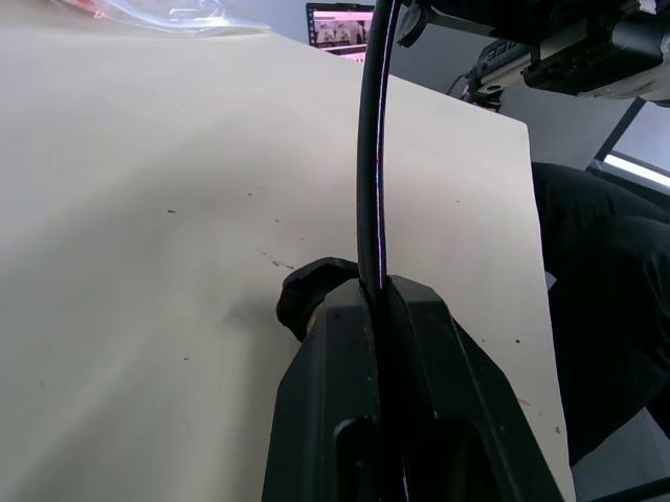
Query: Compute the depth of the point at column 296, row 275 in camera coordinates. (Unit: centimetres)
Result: 15 centimetres.
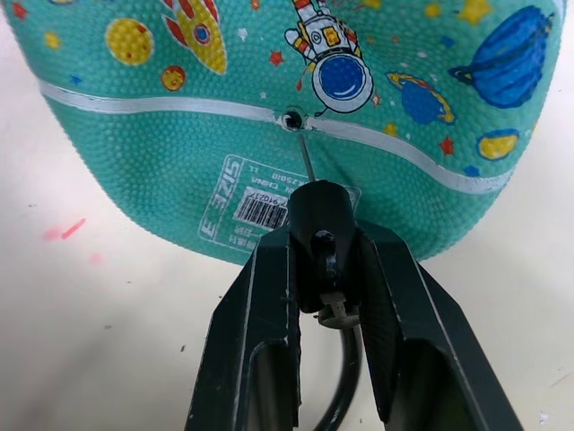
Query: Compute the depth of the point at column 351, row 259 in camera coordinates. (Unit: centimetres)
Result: 8 centimetres.
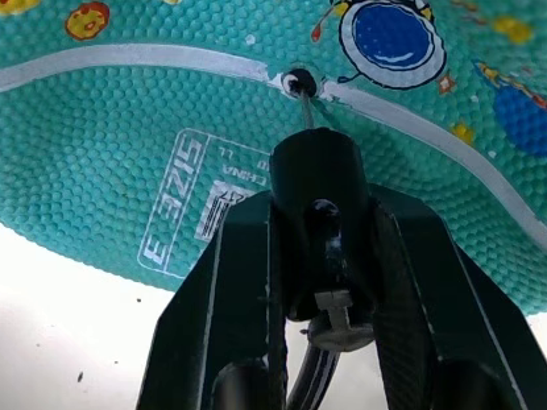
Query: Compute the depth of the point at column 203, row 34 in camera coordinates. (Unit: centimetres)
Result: 10 centimetres.
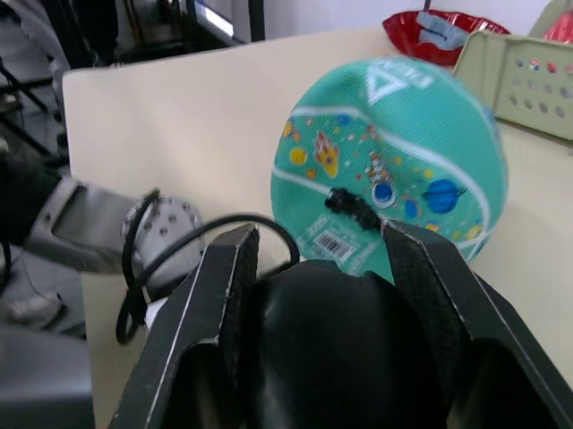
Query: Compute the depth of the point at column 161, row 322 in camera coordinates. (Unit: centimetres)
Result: 6 centimetres.
